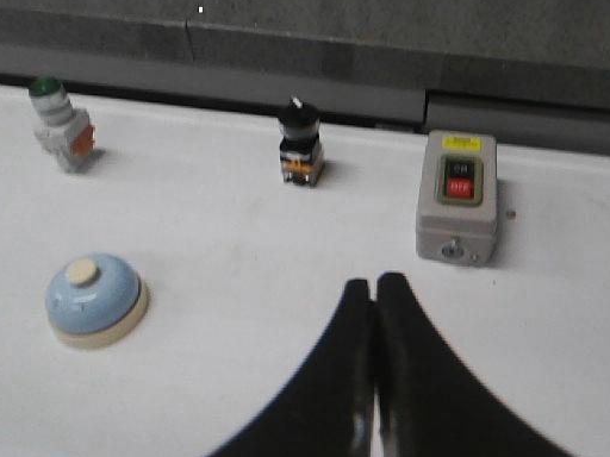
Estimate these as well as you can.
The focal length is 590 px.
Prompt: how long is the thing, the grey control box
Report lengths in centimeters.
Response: 10.8 cm

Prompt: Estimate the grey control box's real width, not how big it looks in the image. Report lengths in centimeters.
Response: 5.6 cm

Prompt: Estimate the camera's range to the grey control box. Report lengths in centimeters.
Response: 42.3 cm

